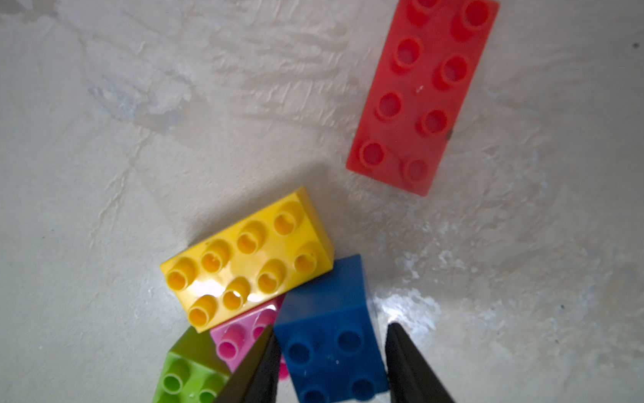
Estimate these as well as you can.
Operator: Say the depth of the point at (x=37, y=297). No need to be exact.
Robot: around 14 cm
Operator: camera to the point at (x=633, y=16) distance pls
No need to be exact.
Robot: around 9 cm
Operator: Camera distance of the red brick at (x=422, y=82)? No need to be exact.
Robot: around 8 cm
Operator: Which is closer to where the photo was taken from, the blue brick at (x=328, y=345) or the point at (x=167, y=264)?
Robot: the blue brick at (x=328, y=345)
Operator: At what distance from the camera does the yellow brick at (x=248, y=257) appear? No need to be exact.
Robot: around 10 cm
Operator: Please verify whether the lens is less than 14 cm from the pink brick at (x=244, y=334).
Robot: yes
